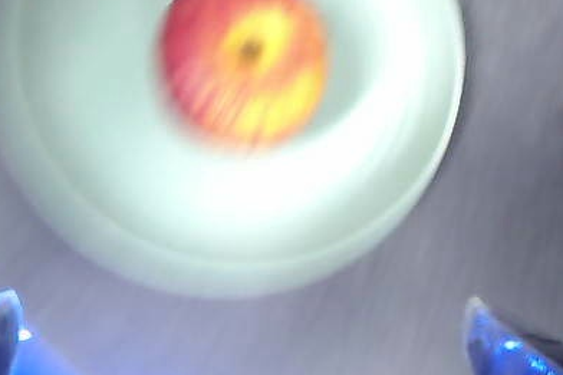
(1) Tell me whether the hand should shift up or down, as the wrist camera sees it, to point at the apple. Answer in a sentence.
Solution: In the camera picture, the vertical way to aim at the apple is up.
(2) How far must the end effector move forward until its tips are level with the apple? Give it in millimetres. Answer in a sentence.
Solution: Only counting the approach direction, the apple is forward of the fingertip plane by 129 millimetres.
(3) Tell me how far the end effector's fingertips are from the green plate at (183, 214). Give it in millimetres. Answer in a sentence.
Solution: The distance from the fingertips to the green plate is 172 millimetres.
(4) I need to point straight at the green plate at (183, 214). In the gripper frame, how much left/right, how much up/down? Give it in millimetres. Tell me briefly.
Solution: Shift 29 millimetres to the left and 47 millimetres down.
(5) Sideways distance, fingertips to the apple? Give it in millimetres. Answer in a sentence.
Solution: To be in line with the apple, the fingertips should slide 1 millimetre to the left.
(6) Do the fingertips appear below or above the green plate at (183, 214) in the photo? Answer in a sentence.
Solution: The fingertips appear below the green plate at (183, 214) in the photo.
